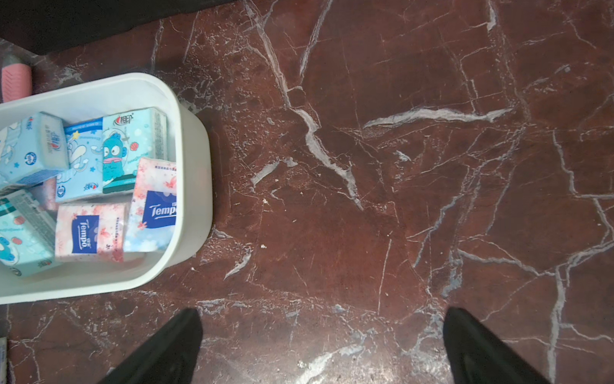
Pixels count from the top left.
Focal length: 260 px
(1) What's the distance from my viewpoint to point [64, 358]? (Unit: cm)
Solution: 28.6 centimeters
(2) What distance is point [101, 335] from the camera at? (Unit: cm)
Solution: 28.1 centimeters
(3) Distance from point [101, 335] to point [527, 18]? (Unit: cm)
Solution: 50.5 centimeters
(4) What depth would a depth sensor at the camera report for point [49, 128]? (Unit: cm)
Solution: 25.7 centimeters
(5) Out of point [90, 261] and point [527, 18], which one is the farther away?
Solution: point [90, 261]
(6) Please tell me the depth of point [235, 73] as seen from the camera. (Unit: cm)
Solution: 27.8 centimeters
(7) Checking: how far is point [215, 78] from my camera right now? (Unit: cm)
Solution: 28.3 centimeters
